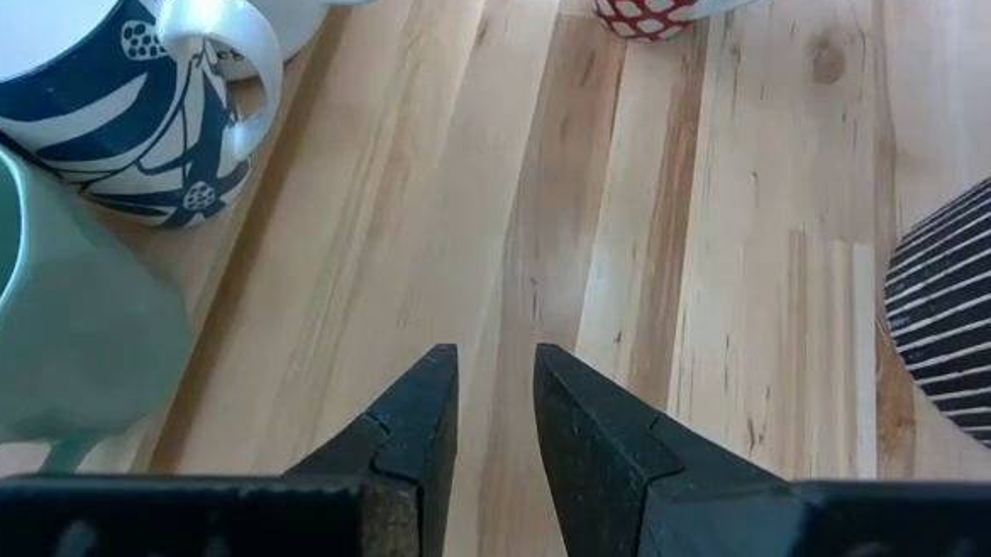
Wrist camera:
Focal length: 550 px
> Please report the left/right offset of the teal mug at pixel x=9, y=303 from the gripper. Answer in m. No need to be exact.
left: 0.12
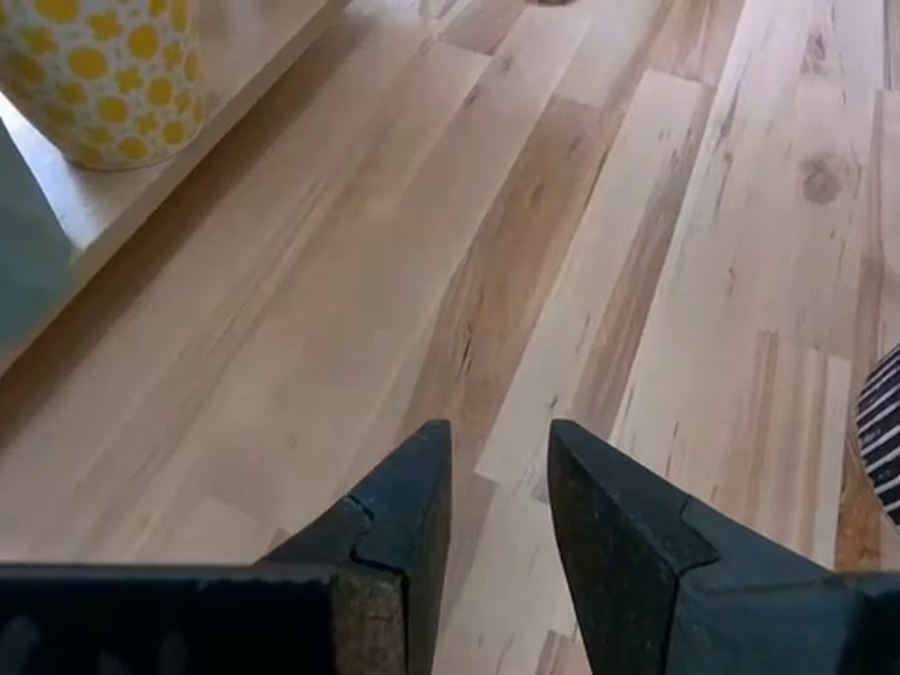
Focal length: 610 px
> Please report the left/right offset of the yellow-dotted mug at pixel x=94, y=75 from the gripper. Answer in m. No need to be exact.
left: 0.13
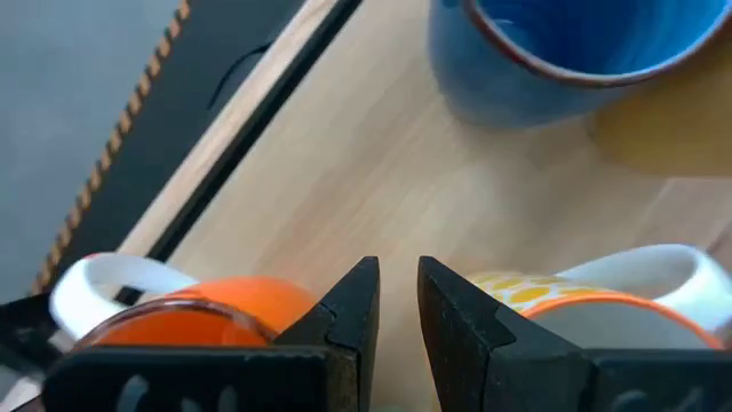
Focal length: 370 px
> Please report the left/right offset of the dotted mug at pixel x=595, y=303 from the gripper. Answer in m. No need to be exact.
right: 0.05
